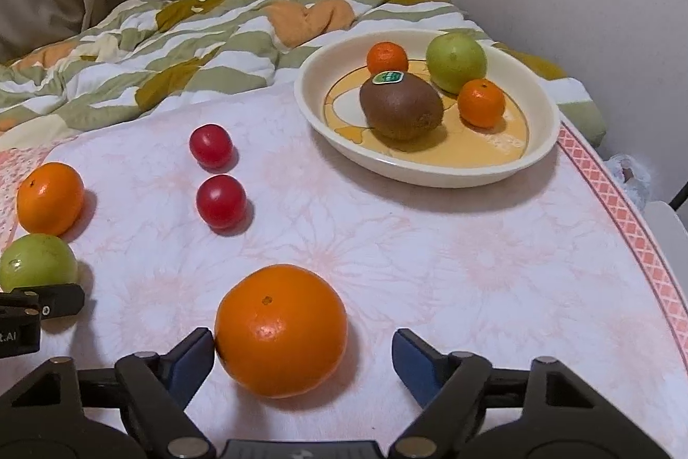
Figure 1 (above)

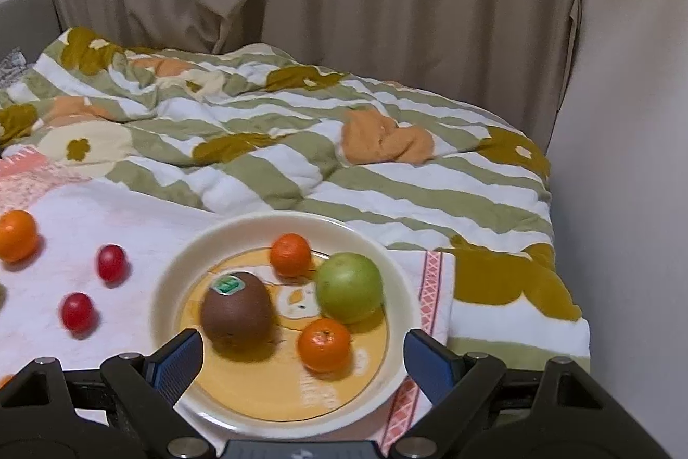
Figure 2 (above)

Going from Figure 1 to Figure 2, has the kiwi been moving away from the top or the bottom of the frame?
the top
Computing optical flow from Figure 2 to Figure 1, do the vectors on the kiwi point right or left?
right
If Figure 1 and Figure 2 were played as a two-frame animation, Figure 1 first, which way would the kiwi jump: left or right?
left
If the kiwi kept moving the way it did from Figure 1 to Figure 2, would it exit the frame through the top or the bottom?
the bottom
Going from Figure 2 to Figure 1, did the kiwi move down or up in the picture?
up
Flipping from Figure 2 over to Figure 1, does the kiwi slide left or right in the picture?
right
